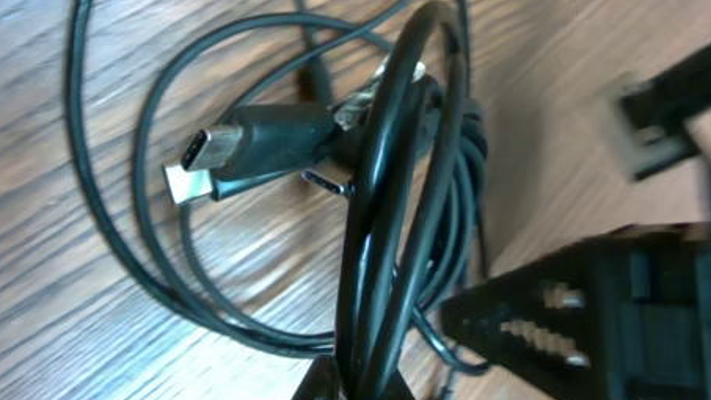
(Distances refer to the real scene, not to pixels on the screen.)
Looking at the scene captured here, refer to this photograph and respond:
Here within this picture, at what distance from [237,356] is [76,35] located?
0.128 m

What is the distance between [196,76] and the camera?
6.87 inches

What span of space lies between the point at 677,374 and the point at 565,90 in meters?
0.179

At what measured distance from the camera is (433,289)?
23.7 cm

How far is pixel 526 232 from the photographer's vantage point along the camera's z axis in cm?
29.9

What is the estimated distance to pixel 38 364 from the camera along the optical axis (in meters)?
0.163

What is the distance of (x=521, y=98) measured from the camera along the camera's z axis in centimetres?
27.3

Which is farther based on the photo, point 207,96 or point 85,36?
point 207,96

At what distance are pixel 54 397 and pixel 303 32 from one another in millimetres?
153

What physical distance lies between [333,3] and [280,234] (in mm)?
93

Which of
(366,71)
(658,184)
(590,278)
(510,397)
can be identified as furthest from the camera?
(658,184)

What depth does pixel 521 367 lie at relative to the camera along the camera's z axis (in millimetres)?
203

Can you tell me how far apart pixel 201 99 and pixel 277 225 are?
0.056m

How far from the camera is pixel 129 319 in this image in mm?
177

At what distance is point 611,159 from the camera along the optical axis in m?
0.338

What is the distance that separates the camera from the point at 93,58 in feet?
0.512

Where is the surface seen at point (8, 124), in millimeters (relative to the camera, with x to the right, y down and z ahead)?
(-99, -22, 147)

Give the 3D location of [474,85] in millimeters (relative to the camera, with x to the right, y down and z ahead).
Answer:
(59, -57, 251)

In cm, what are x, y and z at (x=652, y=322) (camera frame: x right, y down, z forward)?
(10.0, 4.1, 16.8)

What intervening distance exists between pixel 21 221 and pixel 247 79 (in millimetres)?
85

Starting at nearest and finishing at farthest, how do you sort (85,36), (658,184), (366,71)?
(85,36) → (366,71) → (658,184)

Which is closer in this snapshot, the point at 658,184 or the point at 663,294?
the point at 663,294

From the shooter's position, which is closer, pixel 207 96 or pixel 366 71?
pixel 207 96
